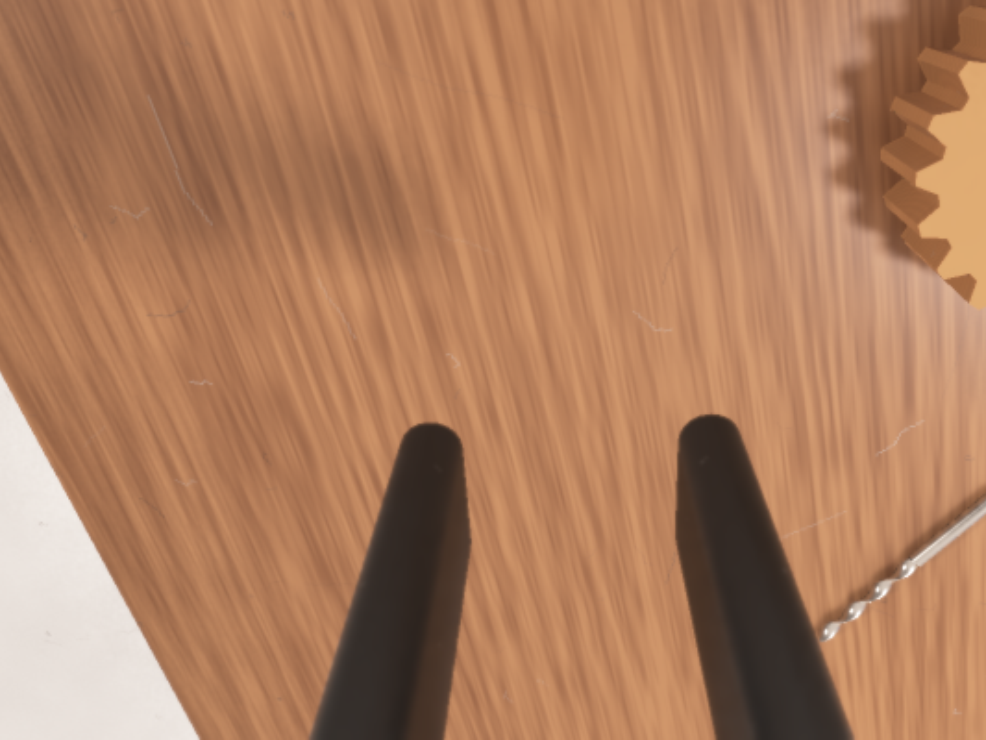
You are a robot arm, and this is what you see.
Input: Checking alignment with the drill bit: does the arm go left or right?
Options: right | left
Output: right
Input: How much more must the gripper move forward for its fingers to be level with the drill bit?
Options: 13.4 centimetres | 29.4 centimetres | 64.6 centimetres | 6.1 centimetres
Output: 6.1 centimetres
Input: Along the hand's own axes, what displacement gets it to the spot at pixel (487,657)?
Options: left 2.0 centimetres, up 10.1 centimetres, forward 6.6 centimetres | left 2.0 centimetres, down 10.1 centimetres, forward 6.6 centimetres
Output: left 2.0 centimetres, down 10.1 centimetres, forward 6.6 centimetres
Input: Are my fingertips within 10 centimetres of the spot at pixel (579,478)?
Options: Yes | No
Output: Yes
